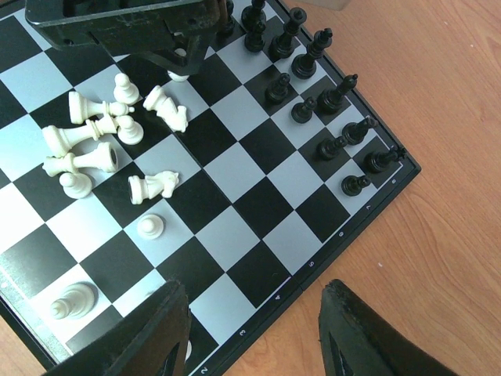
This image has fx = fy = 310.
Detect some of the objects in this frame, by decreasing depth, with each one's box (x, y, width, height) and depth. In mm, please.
black chess piece: [365, 146, 42, 27]; 234 mm
black chess piece: [317, 74, 41, 40]; 233 mm
black chess piece: [269, 7, 38, 52]; 231 mm
black chess piece: [291, 28, 42, 51]; 231 mm
black chess piece: [342, 117, 37, 28]; 228 mm
black chess piece: [244, 21, 22, 31]; 226 mm
black chess piece: [317, 136, 31, 25]; 225 mm
black chess piece: [341, 175, 30, 22]; 223 mm
black chess piece: [265, 73, 25, 31]; 223 mm
chessboard: [0, 0, 420, 374]; 210 mm
white chess piece: [114, 73, 26, 32]; 197 mm
white chess piece: [128, 171, 51, 33]; 194 mm
white chess piece: [115, 115, 29, 30]; 194 mm
white chess piece: [137, 214, 27, 26]; 190 mm
white chess piece: [69, 91, 66, 33]; 184 mm
white chess piece: [59, 172, 33, 27]; 180 mm
white chess piece: [42, 143, 75, 34]; 179 mm
white chess piece: [42, 114, 75, 43]; 178 mm
white chess piece: [49, 283, 47, 37]; 168 mm

